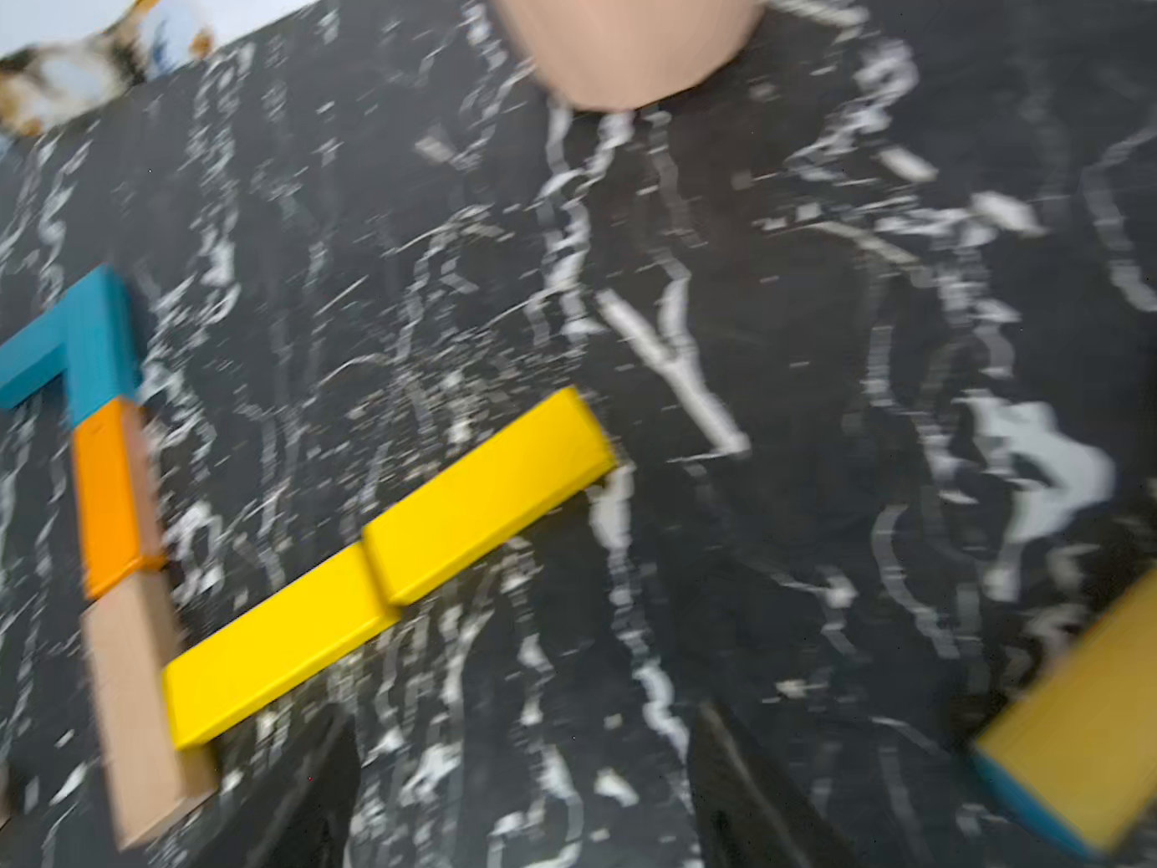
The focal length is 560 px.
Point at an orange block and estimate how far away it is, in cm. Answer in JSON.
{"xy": [122, 538], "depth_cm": 24.5}
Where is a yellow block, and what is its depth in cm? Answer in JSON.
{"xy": [551, 455], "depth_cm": 19.5}
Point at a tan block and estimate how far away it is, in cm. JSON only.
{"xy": [160, 779], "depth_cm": 20.2}
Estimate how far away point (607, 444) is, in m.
0.206
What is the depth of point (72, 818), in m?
0.225
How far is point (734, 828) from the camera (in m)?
0.080
